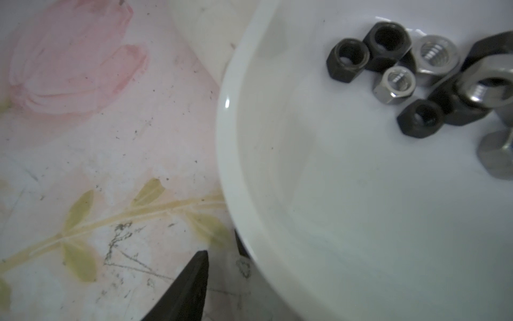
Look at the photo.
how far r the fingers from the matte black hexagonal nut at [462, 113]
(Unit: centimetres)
The gap is 13.7 cm.
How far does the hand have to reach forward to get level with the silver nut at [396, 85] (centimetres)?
5.5 cm.
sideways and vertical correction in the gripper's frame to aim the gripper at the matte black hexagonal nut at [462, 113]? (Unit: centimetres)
Move 11.5 cm right and 6.4 cm up.
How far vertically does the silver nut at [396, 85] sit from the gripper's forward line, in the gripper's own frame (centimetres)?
A correction of 7.6 cm up.
